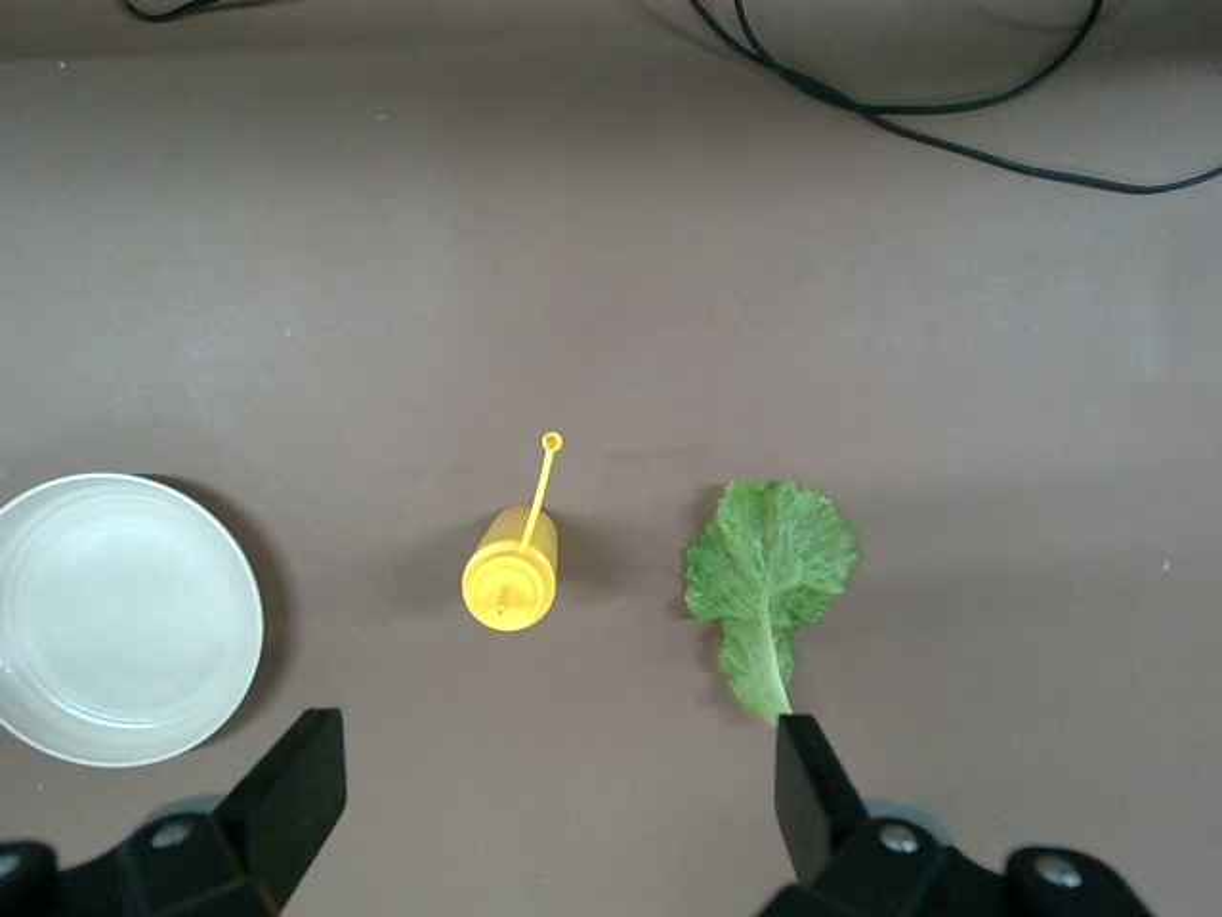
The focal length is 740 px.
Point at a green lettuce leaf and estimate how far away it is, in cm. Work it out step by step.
Location: (774, 554)
Edges: (722, 668), (803, 488)
Size in the image = √((803 - 722)² + (668 - 488)²) = 197 px
Real size ≈ 13.6 cm
Distance = focal length · real size / size in the image = 740 · 13.6 / 197 = 51.1 cm
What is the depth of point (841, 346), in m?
0.517
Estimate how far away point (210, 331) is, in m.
0.494
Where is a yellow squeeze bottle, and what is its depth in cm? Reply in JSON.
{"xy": [510, 568], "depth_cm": 36.7}
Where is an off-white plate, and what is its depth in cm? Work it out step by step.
Location: (128, 591)
Edges: (131, 476), (131, 765)
Size in the image = 765 - 476 = 289 px
Real size ≈ 19.6 cm
Distance = focal length · real size / size in the image = 740 · 19.6 / 289 = 50.2 cm
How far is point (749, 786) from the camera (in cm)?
54.1
